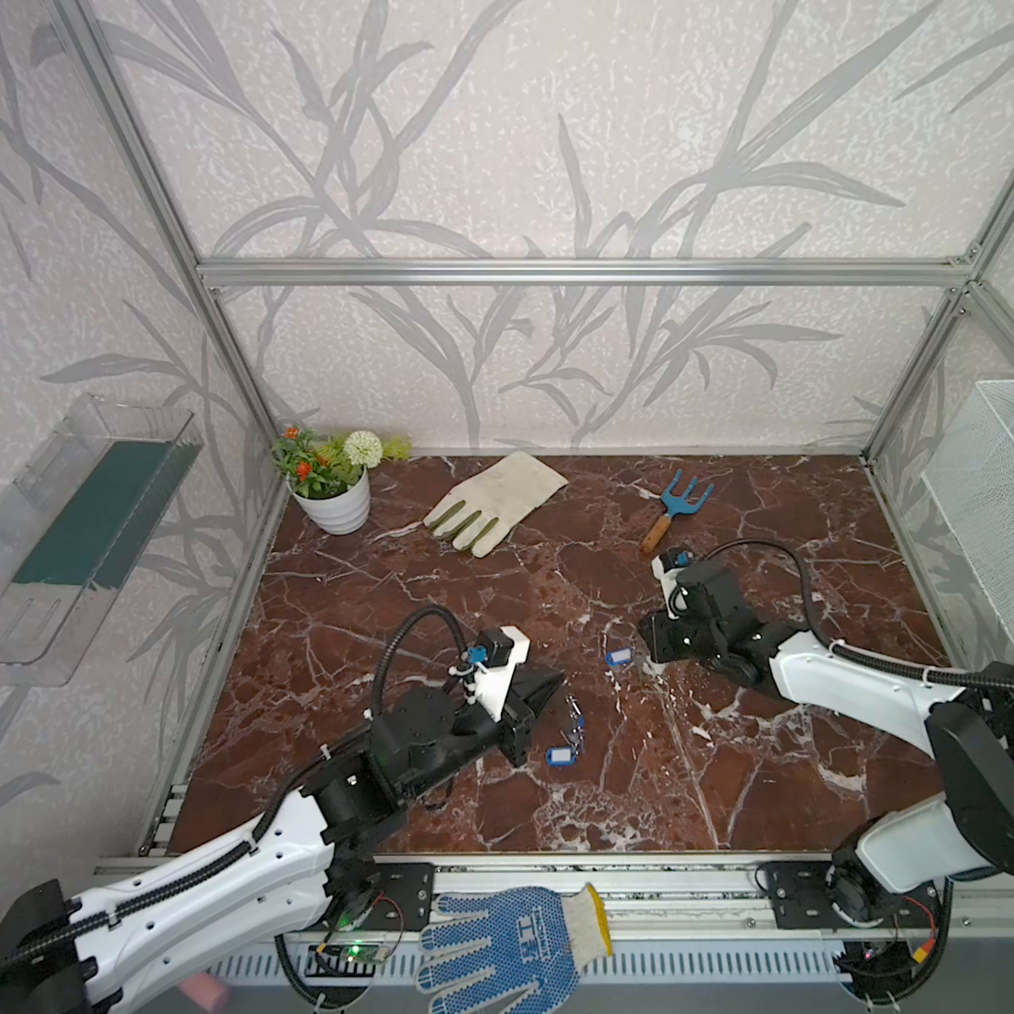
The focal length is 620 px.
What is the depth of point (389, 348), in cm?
109.9
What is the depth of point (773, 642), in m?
0.649
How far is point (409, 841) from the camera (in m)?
0.796
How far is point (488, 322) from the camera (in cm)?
106.2
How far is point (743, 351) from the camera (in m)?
1.119
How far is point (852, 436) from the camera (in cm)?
126.8
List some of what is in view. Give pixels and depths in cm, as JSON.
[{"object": "white flower pot", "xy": [344, 512], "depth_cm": 105.8}, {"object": "aluminium front rail", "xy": [677, 926], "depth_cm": 74.1}, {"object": "cream green gardening glove", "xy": [479, 515], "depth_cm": 111.6}, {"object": "blue dotted work glove", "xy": [543, 929], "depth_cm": 72.5}, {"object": "artificial green plant with flowers", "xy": [318, 467], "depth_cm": 100.8}]
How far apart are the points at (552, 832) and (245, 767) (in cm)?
43.0
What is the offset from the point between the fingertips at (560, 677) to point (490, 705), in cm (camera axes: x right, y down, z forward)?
-7.5, 1.0, -7.0
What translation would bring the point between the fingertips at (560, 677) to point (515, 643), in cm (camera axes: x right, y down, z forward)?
-4.7, -6.0, -9.6
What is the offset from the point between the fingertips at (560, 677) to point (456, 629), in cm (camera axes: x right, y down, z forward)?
-10.4, -7.8, -11.2
